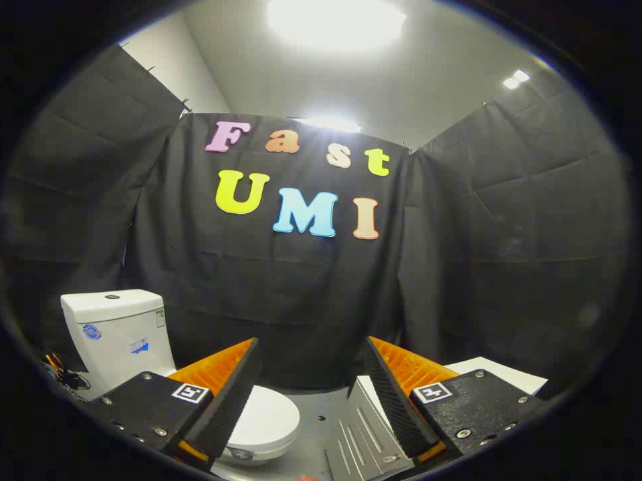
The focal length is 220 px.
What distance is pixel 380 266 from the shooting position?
123.3 cm

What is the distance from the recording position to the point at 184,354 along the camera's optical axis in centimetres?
90.4

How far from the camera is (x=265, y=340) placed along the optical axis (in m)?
1.013

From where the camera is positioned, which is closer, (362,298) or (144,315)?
(144,315)

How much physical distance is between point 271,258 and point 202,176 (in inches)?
29.74

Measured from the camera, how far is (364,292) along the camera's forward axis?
1.181m

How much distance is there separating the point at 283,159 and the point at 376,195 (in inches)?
26.29

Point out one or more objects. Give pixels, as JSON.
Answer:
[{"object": "toilet", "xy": [119, 341]}, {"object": "lid", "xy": [266, 417]}]

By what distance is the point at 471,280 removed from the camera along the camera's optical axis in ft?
2.314

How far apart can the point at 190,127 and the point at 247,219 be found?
1052 mm

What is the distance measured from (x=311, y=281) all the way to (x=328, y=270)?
4.72 inches

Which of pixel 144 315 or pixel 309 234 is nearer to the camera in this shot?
pixel 144 315

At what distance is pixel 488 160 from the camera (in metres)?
0.718

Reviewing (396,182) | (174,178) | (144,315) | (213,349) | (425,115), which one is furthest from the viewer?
(425,115)

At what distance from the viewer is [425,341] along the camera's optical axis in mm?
799

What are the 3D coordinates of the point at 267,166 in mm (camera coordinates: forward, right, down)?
(1307, -343, -546)

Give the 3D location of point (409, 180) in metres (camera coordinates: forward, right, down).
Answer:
(1.400, 0.619, -0.486)

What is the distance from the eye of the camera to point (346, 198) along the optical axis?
132.8cm
